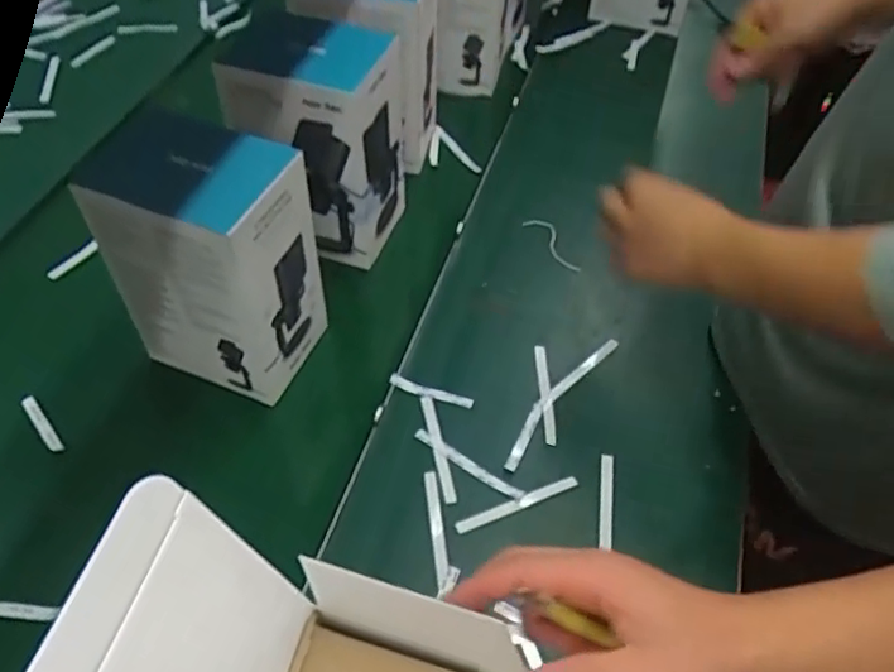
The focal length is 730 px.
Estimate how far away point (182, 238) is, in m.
0.63
